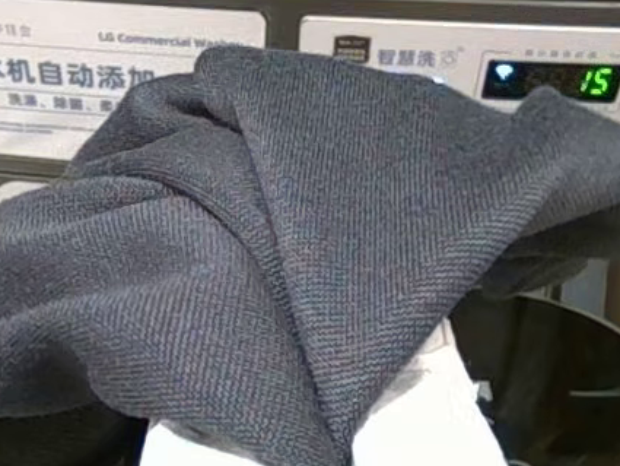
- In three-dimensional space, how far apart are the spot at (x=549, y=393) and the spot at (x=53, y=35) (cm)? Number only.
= 45.5
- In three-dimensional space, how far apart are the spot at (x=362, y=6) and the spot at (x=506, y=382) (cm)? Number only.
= 34.7
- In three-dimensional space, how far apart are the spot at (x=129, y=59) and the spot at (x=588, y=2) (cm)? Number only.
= 23.1
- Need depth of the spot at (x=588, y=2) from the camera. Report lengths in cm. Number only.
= 48.2
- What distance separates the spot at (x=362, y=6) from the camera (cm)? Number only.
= 48.0
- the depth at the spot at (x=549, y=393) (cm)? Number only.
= 73.7
